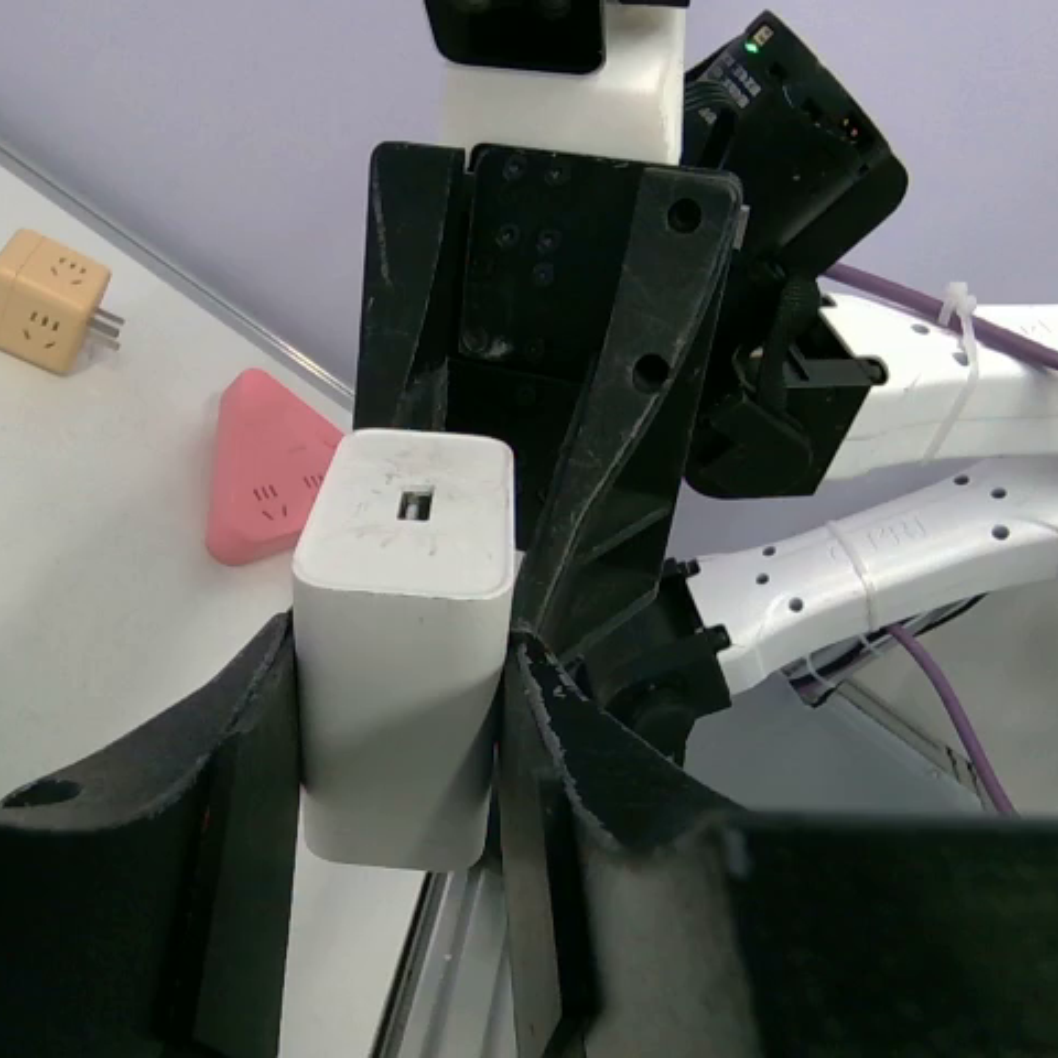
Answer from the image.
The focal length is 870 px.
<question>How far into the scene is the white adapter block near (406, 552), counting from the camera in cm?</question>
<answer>12.2 cm</answer>
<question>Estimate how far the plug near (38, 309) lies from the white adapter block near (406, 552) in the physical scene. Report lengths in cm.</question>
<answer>46.2 cm</answer>
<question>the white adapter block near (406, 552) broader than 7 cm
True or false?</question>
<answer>False</answer>
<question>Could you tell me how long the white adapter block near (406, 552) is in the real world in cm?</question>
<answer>7.2 cm</answer>
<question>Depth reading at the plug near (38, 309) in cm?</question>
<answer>50.0 cm</answer>
